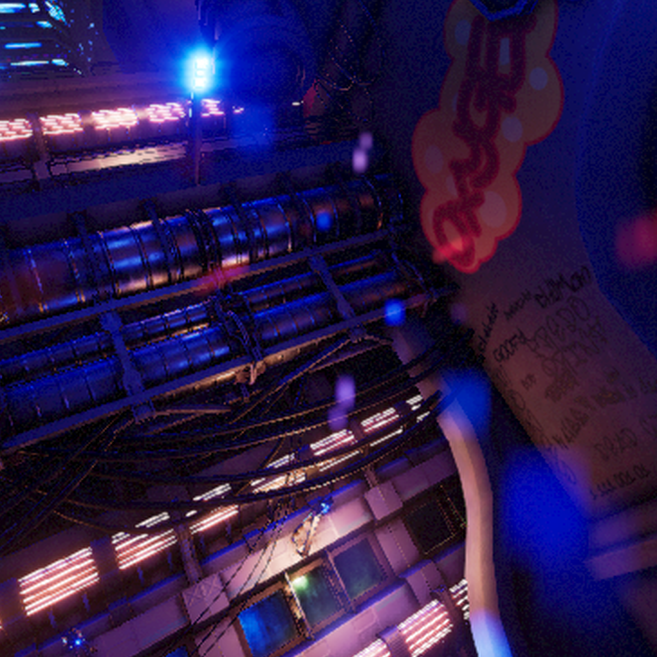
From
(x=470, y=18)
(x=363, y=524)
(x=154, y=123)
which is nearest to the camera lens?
(x=470, y=18)

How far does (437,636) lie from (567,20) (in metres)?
13.9

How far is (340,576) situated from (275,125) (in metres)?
12.2

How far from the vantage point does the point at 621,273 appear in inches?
464

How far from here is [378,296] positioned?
580 inches

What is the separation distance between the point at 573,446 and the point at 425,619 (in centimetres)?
544

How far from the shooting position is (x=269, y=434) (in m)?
12.6

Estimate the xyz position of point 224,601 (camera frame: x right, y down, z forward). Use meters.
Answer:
(-2.32, 6.09, 14.12)

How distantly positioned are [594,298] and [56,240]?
11445mm

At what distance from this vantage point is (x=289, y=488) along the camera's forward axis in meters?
12.4

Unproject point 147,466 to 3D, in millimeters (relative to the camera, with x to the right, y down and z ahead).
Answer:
(-4625, 3427, 15618)

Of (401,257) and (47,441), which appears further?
(401,257)

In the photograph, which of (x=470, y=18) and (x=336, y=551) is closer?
(x=470, y=18)

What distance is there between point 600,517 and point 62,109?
903 inches

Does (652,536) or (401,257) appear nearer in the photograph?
(652,536)

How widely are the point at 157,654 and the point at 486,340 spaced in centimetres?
1047

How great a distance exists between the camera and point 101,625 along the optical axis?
540 inches

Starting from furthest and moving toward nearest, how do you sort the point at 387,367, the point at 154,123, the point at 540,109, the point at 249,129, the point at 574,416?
the point at 249,129 → the point at 154,123 → the point at 387,367 → the point at 574,416 → the point at 540,109

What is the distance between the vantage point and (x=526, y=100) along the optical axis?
37.6ft

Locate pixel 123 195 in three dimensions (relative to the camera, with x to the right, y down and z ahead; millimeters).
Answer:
(-4591, -3047, 12935)

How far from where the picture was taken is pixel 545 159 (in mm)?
11534

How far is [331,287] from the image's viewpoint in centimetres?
1410

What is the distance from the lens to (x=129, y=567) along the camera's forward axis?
1392 centimetres
